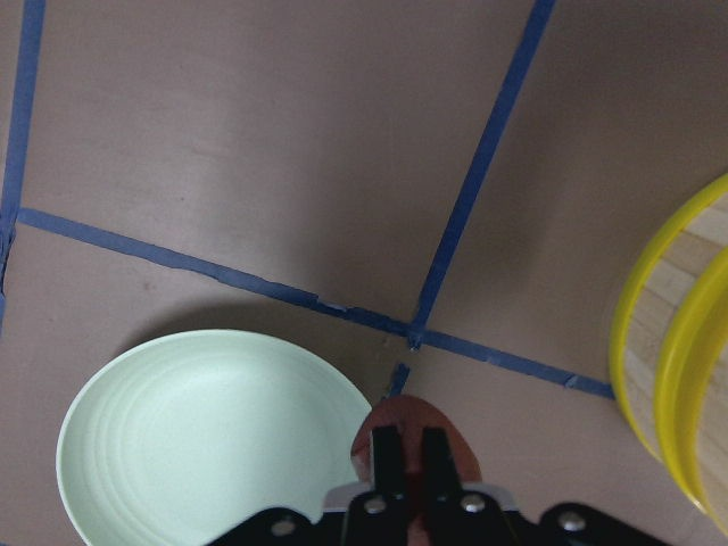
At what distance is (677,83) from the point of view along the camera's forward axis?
0.921 ft

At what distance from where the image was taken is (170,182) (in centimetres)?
29.0

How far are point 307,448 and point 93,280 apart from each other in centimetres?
16.5

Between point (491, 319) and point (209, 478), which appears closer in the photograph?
point (491, 319)

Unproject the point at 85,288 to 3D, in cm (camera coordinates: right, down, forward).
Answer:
(-16.4, 0.8, 30.7)

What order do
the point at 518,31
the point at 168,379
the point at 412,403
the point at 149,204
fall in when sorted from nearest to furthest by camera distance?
1. the point at 412,403
2. the point at 518,31
3. the point at 149,204
4. the point at 168,379

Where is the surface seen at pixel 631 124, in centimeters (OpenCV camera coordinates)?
(14.4, -8.2, 28.7)

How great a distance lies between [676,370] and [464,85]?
0.596 ft

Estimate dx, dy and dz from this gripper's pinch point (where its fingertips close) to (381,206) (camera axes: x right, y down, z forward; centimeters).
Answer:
(-0.4, -9.6, 13.7)

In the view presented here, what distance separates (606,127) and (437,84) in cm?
9.6

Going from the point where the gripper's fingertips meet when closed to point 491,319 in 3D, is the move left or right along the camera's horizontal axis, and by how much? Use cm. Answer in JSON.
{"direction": "right", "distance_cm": 6.3}

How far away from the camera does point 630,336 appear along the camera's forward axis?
1.009 ft

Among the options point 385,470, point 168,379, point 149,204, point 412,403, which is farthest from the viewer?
point 168,379

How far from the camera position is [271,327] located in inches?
12.51

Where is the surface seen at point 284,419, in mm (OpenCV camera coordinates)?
(-52, 91, 332)

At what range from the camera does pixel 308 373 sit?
0.32m

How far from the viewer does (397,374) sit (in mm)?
330

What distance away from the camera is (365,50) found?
27.2 centimetres

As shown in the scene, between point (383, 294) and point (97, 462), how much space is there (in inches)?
8.17

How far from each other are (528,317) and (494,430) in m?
0.08

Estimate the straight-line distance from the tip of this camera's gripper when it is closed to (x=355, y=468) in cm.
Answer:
1.9

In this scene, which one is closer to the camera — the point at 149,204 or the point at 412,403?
the point at 412,403

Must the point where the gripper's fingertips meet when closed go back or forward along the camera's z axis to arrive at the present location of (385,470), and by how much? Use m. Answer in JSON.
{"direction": "back", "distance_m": 0.027}

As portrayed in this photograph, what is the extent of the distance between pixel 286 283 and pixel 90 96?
0.14 m

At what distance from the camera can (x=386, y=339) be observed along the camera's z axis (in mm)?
322

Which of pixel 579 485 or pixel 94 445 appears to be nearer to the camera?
pixel 94 445

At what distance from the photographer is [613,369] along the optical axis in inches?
12.93
